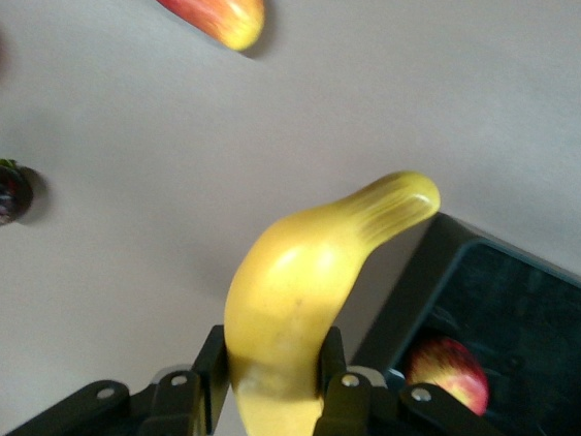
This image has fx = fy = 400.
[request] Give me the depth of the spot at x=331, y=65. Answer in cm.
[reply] 34.7cm
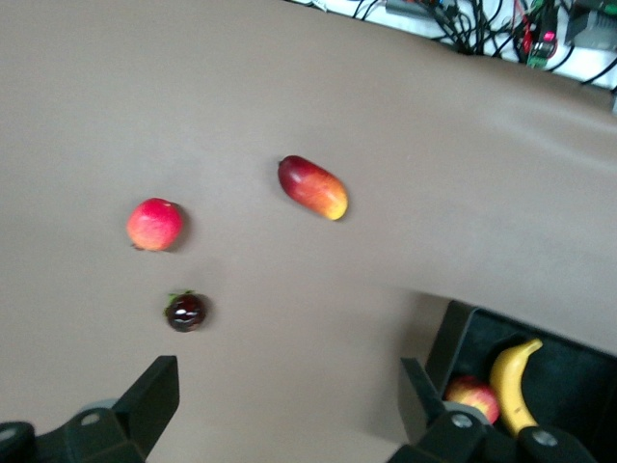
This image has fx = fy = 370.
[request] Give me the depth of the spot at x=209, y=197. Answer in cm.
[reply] 60.5cm
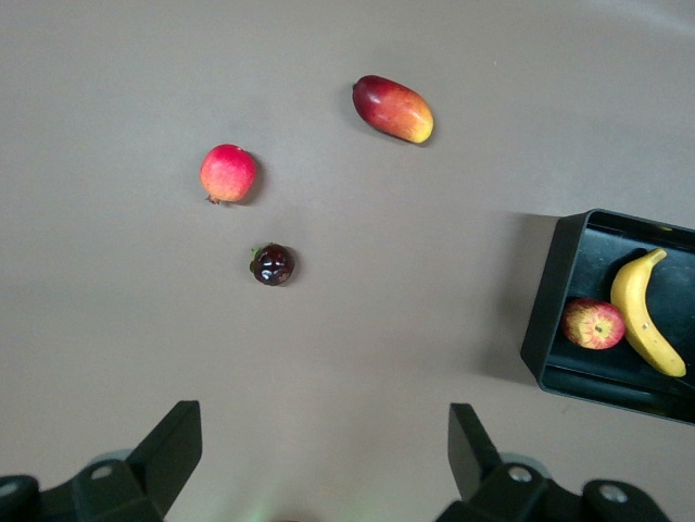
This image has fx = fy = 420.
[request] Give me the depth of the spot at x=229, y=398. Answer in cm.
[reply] 67.6cm
